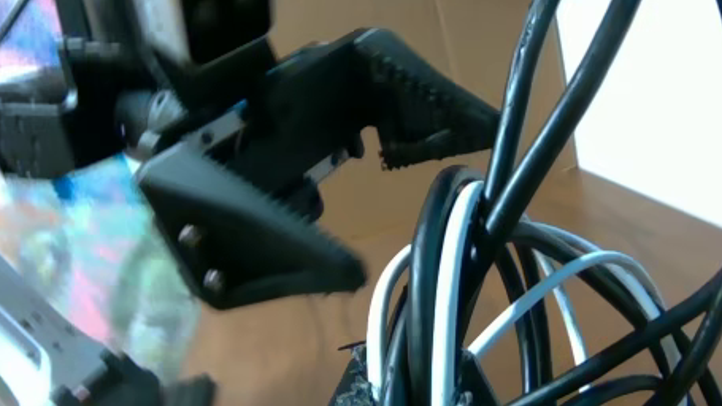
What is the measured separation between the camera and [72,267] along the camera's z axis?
1011mm

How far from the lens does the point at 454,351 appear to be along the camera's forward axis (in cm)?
7.9

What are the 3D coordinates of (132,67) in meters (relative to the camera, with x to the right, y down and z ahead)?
(-0.108, -0.064, 0.254)

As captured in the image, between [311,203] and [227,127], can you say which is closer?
[227,127]

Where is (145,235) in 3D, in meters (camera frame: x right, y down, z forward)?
(-0.411, 0.063, 1.017)

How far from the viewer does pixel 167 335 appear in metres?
1.07

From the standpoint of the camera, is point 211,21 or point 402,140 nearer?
point 211,21

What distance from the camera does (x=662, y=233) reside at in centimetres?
71.7

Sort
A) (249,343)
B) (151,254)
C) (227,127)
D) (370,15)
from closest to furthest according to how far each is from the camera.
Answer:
(227,127) < (249,343) < (370,15) < (151,254)

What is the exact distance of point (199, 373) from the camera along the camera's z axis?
2.439ft

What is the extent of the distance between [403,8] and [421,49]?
0.261 feet

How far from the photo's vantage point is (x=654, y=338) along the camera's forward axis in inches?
4.65

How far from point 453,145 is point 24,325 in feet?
1.31

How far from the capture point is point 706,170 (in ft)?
2.27

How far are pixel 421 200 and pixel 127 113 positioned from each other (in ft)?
2.64

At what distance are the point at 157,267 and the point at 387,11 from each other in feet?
2.16

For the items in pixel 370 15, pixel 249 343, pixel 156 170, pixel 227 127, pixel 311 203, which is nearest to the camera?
pixel 156 170

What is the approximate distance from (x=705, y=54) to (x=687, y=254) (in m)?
0.27

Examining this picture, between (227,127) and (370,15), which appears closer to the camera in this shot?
(227,127)

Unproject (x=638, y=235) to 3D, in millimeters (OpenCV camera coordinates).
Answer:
(412, 48, 732)

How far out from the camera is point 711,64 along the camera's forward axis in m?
0.64

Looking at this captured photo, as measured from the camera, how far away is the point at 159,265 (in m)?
1.04

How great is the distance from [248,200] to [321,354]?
22.20 inches
